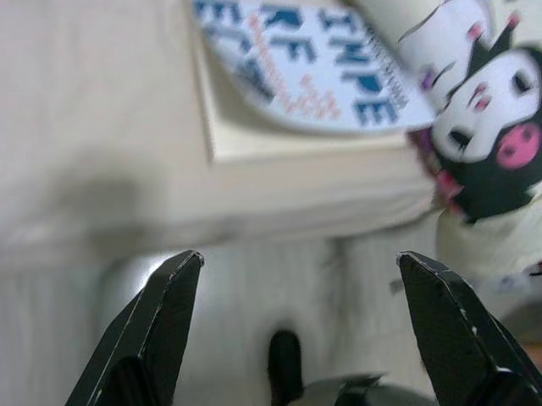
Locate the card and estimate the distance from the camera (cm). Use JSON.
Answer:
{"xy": [314, 68], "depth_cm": 31.2}

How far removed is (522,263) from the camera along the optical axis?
15.96 inches

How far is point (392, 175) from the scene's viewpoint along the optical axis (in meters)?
0.370

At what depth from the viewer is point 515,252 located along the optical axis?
0.398 meters

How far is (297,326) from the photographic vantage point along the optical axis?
2.412 feet

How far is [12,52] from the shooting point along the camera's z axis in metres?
0.262

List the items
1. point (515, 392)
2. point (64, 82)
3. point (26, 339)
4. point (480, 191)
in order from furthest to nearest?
point (26, 339) → point (480, 191) → point (64, 82) → point (515, 392)

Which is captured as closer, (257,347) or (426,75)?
(426,75)

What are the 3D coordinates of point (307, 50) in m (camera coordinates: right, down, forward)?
(0.031, -0.140, 0.316)

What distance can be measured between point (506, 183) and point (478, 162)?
0.115ft

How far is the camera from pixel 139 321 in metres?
0.074

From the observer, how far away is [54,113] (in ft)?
0.873

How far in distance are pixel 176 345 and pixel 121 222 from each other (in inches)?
9.04

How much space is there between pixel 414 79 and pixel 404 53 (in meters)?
0.029

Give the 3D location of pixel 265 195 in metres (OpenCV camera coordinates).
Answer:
(-0.008, -0.005, 0.320)

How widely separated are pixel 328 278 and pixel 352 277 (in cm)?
6.3

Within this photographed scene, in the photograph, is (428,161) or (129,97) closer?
(129,97)

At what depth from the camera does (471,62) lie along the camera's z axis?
0.322 metres
